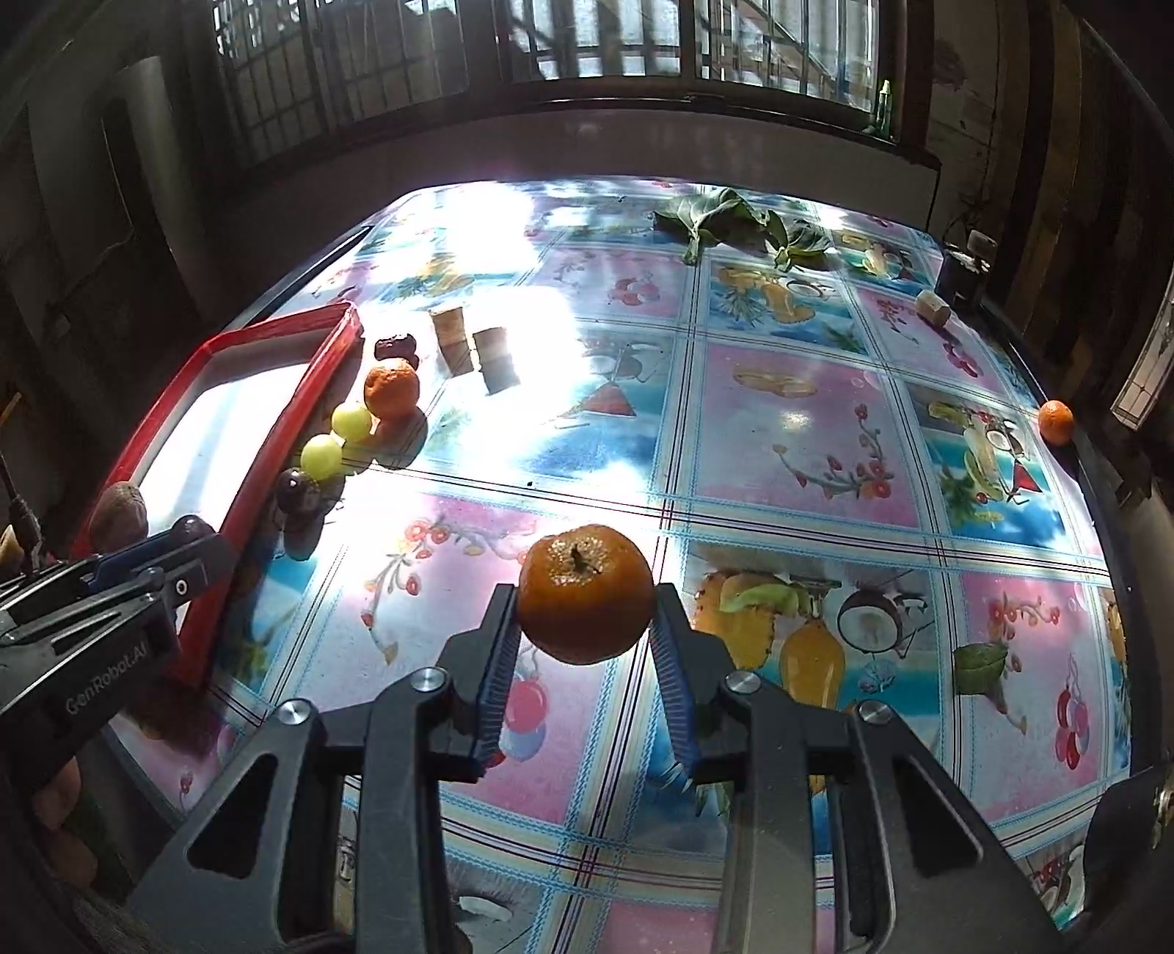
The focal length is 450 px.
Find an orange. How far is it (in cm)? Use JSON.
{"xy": [585, 584], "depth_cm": 10.2}
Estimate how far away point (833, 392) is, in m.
0.25
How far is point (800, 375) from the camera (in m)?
0.26
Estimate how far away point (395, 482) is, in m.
0.23
